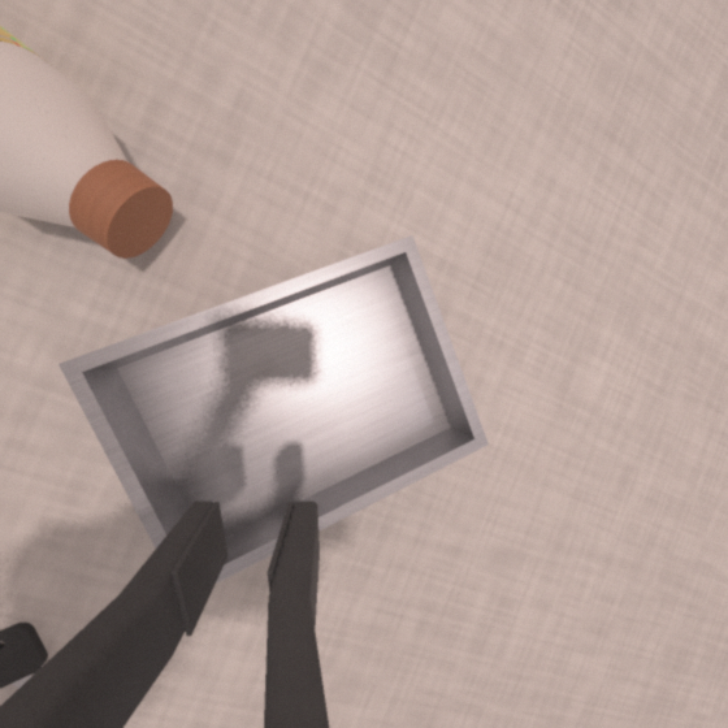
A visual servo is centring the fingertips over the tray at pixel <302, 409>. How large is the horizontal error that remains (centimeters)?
3
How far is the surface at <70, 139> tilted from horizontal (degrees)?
37
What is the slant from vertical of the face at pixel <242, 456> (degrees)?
90
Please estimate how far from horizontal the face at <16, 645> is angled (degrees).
0
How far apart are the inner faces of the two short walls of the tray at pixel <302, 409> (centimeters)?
13
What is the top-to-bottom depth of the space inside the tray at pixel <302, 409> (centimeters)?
2
